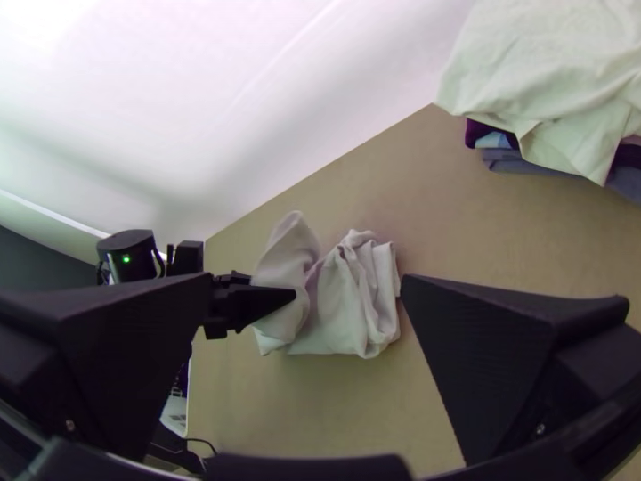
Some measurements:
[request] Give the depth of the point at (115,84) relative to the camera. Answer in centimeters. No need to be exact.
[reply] Approximately 44 cm
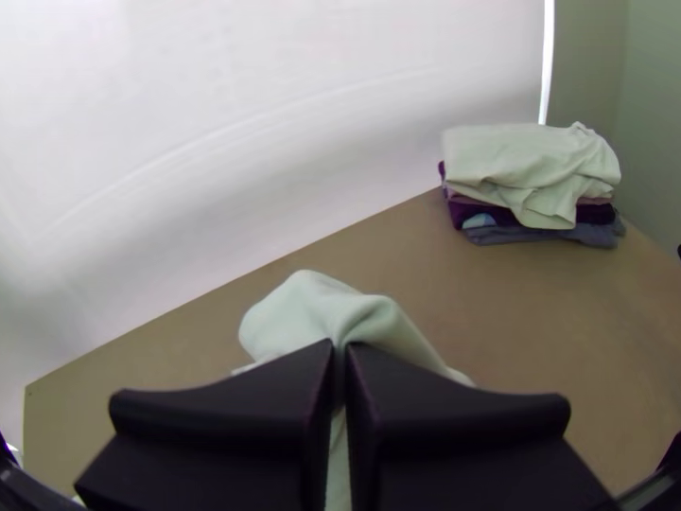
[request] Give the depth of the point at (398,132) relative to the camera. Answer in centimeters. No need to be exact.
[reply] Approximately 57 cm
